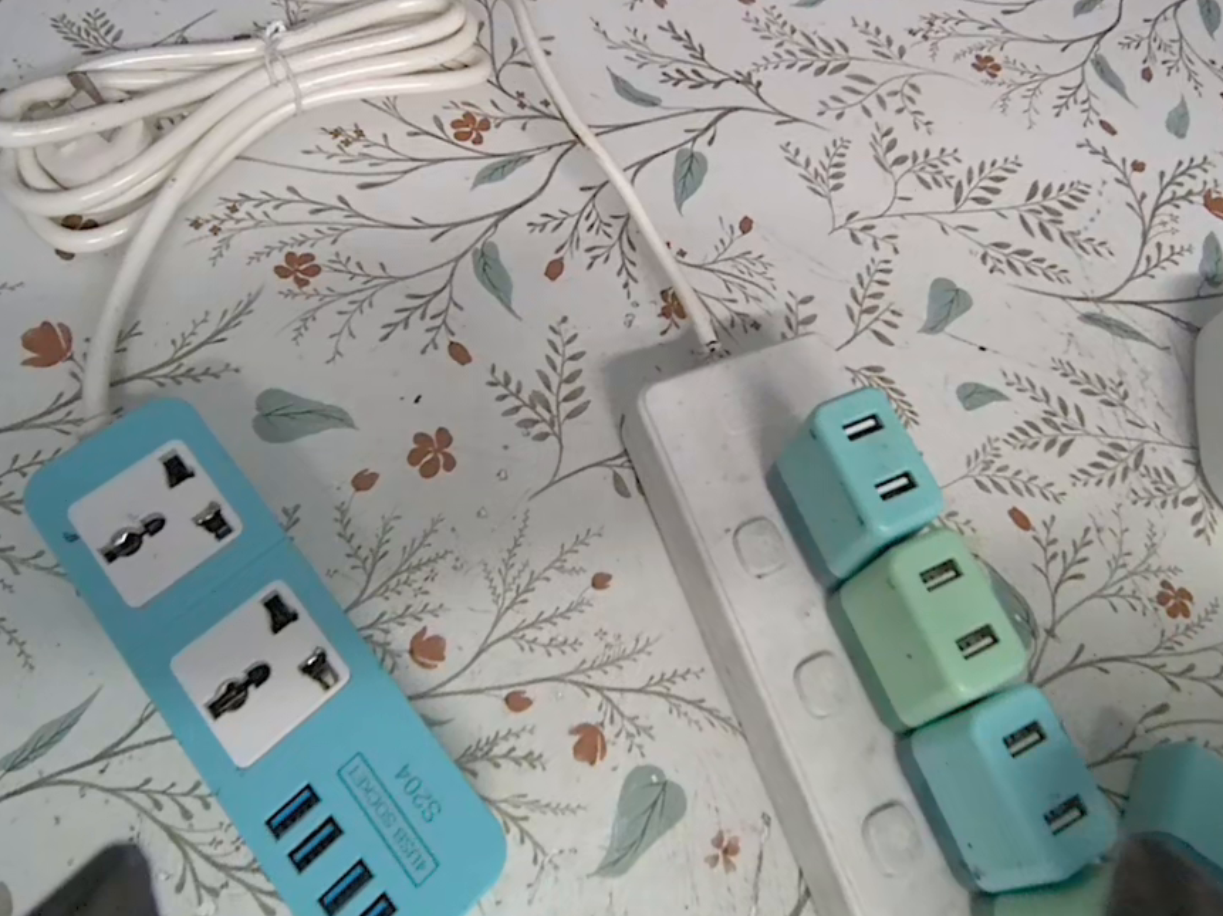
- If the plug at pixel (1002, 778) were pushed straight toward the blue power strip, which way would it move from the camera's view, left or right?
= left
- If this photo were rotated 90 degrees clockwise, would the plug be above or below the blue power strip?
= below
